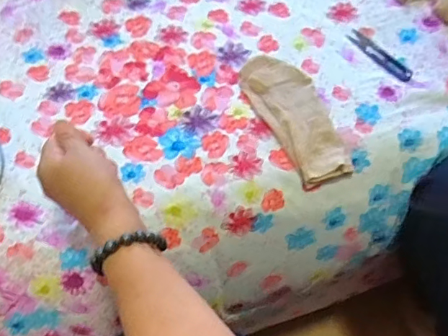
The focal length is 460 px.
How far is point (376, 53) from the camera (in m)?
0.60
